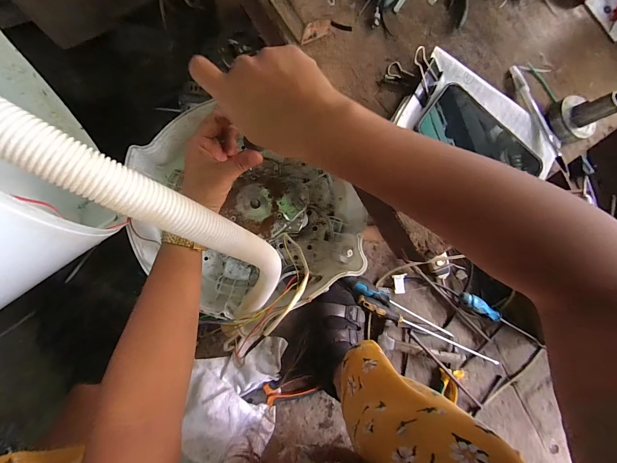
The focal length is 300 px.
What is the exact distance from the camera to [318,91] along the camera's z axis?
21.9cm

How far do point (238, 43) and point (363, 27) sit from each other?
31.0 cm

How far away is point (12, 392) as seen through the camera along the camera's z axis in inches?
22.92

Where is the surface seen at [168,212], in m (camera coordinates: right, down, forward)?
(-0.102, -0.014, 0.218)

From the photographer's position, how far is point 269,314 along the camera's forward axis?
0.53m

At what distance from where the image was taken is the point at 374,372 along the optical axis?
0.37 metres

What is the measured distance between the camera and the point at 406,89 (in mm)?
371

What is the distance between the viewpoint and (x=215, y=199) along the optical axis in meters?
0.34

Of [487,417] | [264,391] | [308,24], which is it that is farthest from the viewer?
[487,417]

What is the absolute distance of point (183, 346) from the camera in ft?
1.05

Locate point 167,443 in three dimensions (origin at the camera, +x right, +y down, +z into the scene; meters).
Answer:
(-0.127, 0.191, 0.270)

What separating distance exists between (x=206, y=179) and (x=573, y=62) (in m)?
0.51

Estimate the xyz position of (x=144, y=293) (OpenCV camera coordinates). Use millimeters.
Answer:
(-176, 67, 322)

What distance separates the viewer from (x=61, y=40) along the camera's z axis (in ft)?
1.67

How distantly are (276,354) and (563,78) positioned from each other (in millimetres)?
665

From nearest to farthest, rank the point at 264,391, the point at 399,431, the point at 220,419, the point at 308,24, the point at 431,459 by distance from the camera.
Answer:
the point at 431,459, the point at 399,431, the point at 308,24, the point at 220,419, the point at 264,391

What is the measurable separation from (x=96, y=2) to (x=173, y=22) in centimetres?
13.7

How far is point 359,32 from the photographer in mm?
363

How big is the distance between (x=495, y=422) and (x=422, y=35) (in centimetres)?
84.3

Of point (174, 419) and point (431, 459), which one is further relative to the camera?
point (174, 419)

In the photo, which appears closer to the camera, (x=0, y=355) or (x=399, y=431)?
(x=399, y=431)

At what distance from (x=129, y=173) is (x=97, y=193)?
0.95 inches

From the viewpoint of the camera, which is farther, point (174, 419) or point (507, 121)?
point (507, 121)
